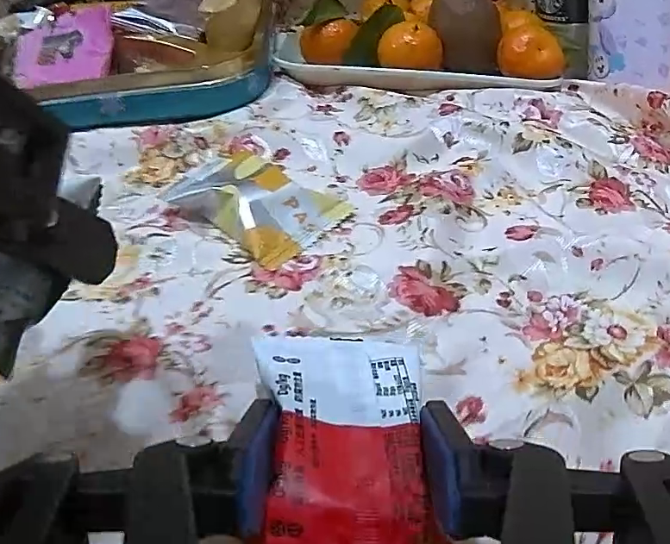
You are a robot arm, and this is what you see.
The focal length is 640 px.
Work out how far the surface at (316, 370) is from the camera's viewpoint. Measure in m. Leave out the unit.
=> 0.143
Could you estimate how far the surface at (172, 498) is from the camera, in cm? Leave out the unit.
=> 7.5
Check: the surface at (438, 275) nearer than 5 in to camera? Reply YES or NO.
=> NO.
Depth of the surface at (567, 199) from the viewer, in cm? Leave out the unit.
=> 27.7
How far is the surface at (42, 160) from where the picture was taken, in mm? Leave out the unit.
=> 98
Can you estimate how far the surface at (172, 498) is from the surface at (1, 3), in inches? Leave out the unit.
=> 22.9
